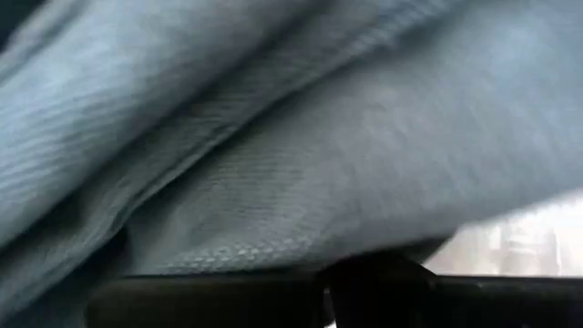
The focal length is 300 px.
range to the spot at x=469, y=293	0.03 m
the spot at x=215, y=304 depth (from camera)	0.04 m
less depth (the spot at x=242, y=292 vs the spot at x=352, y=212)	the spot at x=242, y=292
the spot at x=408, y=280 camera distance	0.05 m
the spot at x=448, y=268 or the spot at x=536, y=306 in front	the spot at x=536, y=306
